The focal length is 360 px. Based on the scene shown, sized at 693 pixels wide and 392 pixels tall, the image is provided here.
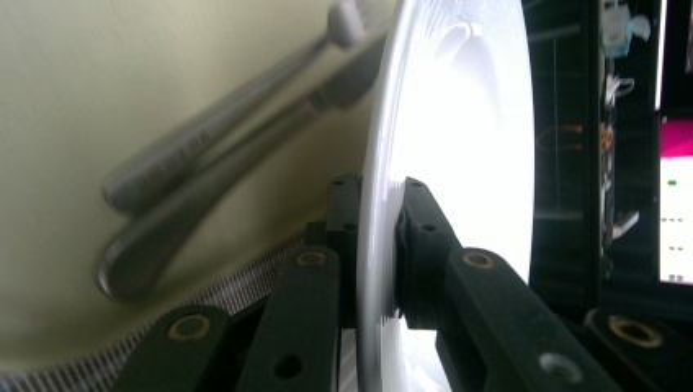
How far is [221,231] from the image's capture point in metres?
0.134

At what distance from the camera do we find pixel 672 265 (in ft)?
4.821

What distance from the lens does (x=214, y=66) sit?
0.435 ft

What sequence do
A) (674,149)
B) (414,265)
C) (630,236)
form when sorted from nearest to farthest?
(414,265) < (674,149) < (630,236)

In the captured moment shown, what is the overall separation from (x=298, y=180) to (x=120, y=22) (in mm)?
87

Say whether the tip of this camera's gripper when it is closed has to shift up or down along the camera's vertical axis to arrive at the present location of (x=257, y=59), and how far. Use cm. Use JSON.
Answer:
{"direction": "up", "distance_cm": 6.3}

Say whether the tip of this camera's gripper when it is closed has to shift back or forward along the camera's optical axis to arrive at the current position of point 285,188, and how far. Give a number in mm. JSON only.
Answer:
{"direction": "forward", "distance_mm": 47}

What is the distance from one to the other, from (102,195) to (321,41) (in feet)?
0.400

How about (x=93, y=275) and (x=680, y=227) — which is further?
(x=680, y=227)

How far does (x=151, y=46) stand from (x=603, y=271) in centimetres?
139.0

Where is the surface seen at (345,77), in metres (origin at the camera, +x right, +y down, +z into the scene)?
(0.000, -0.063, 0.190)

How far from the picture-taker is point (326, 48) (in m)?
0.180

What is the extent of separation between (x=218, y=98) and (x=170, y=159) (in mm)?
30

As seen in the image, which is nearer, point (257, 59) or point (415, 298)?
point (415, 298)

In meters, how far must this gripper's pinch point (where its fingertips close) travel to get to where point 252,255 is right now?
0.060

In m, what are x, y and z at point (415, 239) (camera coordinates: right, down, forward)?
(0.015, 0.009, 0.077)

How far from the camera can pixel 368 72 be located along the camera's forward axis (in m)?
0.206

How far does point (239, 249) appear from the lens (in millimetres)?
140

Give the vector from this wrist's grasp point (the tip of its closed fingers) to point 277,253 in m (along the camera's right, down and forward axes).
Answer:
(-0.039, 0.019, 0.043)

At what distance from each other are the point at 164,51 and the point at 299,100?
62mm

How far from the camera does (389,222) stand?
0.257 ft

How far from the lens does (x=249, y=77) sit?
0.144 meters

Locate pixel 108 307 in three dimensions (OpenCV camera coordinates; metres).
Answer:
(-0.071, 0.034, 0.106)

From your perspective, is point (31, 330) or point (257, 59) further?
point (257, 59)

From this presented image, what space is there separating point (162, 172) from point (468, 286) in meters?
0.102

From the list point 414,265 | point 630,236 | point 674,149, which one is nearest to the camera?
point 414,265

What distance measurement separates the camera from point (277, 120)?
0.154 metres
